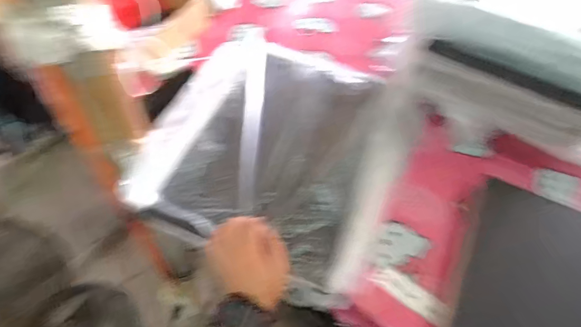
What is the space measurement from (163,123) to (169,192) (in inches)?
4.53

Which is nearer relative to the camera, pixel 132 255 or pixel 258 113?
pixel 258 113

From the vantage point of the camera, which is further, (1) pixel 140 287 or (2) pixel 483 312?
(1) pixel 140 287

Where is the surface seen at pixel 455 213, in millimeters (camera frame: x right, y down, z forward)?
(244, 74, 524)

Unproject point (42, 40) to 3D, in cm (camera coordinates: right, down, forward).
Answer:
(-22.9, -11.4, 32.2)

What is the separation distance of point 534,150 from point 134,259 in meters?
1.156

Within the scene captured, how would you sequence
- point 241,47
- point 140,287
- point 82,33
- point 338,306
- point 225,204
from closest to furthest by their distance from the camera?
point 82,33 → point 338,306 → point 225,204 → point 241,47 → point 140,287

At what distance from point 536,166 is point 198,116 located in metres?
0.554

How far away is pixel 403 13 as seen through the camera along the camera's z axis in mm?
753

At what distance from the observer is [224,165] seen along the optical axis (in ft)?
1.634

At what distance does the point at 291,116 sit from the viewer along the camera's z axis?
565 millimetres

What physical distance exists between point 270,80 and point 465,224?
385 mm

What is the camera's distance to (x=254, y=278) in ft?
1.353

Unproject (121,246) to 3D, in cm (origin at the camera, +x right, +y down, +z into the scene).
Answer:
(-57.4, 28.0, 118.7)

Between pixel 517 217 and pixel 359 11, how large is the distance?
0.574 m

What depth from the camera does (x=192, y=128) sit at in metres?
0.521

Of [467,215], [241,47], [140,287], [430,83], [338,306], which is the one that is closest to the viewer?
[338,306]

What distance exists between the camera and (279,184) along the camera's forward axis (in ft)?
1.615

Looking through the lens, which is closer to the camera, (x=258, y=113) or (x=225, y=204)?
(x=225, y=204)

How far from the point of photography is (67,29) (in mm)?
326

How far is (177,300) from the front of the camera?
0.833 meters

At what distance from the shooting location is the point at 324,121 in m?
0.568

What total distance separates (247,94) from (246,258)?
0.937 feet
